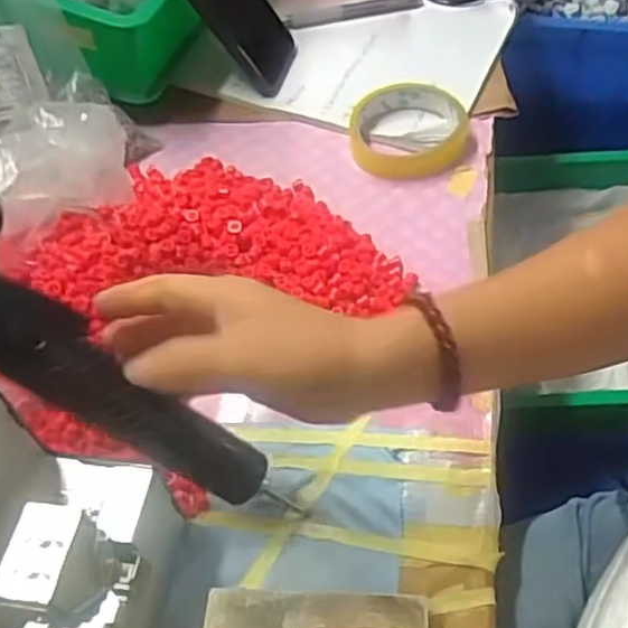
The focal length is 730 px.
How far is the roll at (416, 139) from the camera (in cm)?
59.0
